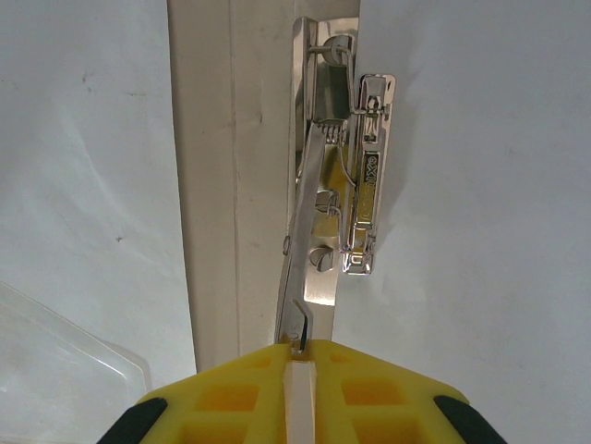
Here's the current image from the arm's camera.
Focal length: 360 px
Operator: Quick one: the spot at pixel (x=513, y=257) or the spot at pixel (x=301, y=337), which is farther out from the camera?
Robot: The spot at pixel (x=513, y=257).
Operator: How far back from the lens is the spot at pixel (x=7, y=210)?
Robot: 14.0 centimetres.
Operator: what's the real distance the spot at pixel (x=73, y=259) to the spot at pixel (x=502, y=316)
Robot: 17.4 centimetres.
